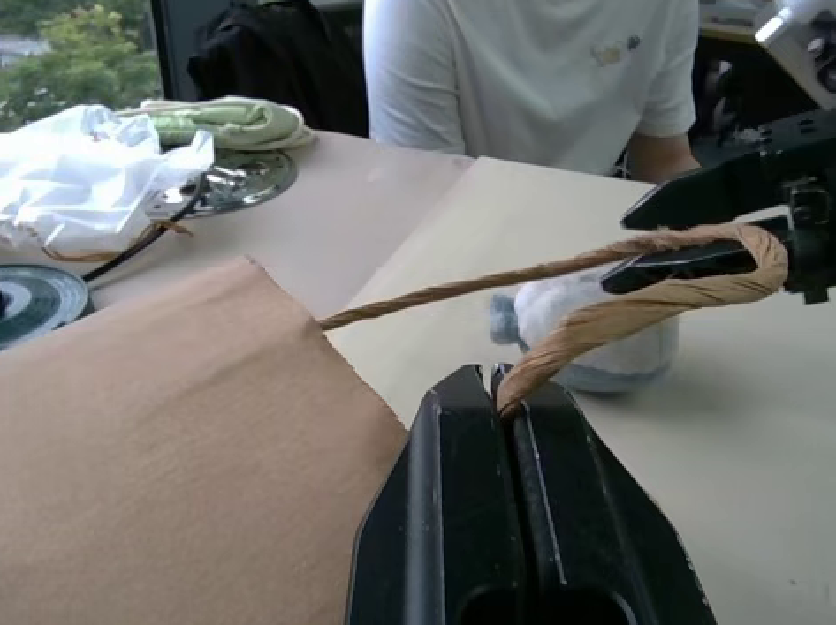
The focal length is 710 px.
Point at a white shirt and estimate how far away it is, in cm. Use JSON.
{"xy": [509, 55], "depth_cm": 81.0}
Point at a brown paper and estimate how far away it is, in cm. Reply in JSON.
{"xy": [223, 479], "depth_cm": 12.2}
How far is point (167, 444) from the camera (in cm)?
13.0
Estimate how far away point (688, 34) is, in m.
0.861
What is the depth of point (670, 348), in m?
0.360
